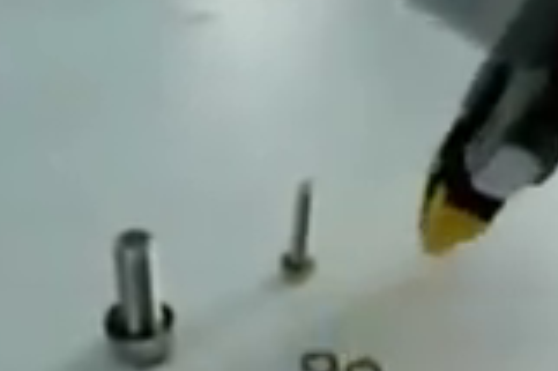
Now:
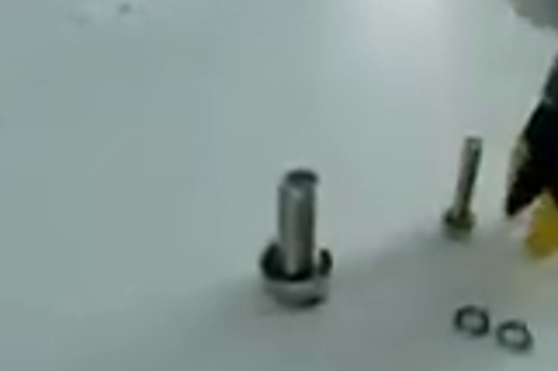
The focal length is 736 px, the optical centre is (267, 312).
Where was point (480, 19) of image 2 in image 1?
[316, 60]
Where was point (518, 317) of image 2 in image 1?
[366, 355]
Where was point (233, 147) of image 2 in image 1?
[77, 208]
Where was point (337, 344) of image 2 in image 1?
out of view
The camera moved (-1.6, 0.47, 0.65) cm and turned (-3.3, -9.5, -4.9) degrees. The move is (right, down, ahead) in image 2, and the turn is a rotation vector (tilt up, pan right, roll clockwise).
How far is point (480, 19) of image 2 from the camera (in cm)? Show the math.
In image 1: (316, 60)
Lens distortion: too large to triangulate
Depth ≈ 60.5 cm
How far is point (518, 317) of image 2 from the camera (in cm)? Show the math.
In image 1: (366, 355)
Lens distortion: too large to triangulate
Depth ≈ 36.0 cm
